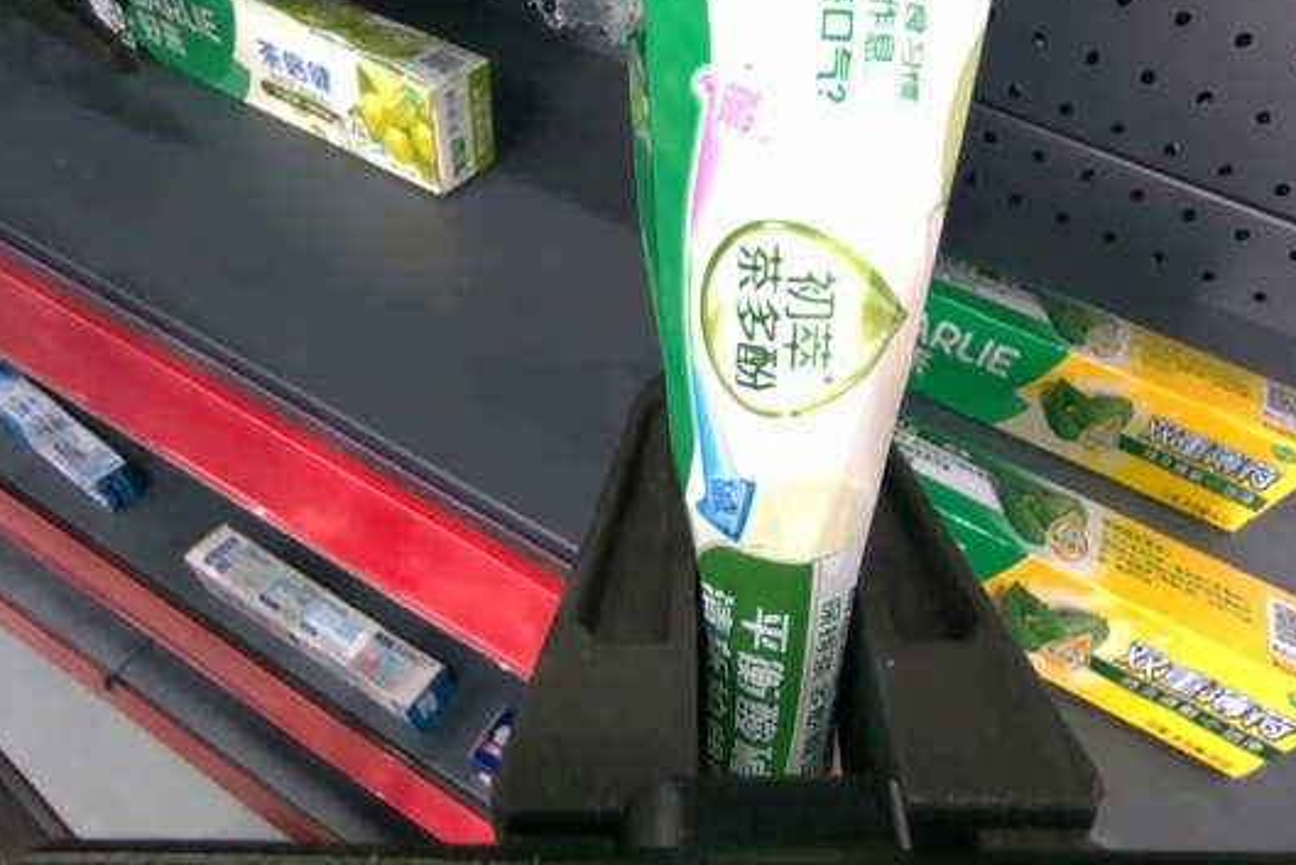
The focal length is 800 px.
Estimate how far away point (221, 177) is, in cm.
35.8
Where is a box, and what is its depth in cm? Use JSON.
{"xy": [1152, 630], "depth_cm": 22.0}
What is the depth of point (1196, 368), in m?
0.284
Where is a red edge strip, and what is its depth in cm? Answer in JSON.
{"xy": [407, 545], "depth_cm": 27.0}
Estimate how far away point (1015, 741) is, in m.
0.070
